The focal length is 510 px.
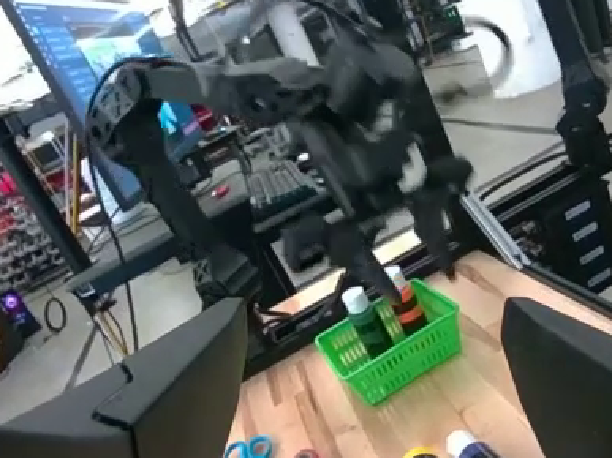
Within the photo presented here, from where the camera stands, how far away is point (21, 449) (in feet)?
0.137

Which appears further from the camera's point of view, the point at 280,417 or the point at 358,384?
the point at 280,417

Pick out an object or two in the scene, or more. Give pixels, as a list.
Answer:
- green basket [392, 340]

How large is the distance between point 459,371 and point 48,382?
3.659 m

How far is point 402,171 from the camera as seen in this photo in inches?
16.97

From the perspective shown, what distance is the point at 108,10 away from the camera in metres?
1.226

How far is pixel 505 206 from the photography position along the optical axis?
2.607 feet

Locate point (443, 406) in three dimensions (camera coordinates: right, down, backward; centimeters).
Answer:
(14.0, 18.0, -51.3)

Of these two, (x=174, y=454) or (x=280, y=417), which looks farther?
(x=280, y=417)

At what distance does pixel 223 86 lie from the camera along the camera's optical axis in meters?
0.522

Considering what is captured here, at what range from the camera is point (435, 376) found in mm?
556

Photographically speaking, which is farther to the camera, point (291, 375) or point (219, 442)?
point (291, 375)

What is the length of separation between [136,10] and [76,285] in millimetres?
769

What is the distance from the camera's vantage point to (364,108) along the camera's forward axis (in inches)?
18.11

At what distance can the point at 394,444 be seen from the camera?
49.9 centimetres

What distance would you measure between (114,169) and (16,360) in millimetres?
4022

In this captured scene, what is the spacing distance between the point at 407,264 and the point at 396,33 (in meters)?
0.339

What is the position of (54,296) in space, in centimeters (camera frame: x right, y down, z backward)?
(-237.0, 63.4, -494.2)
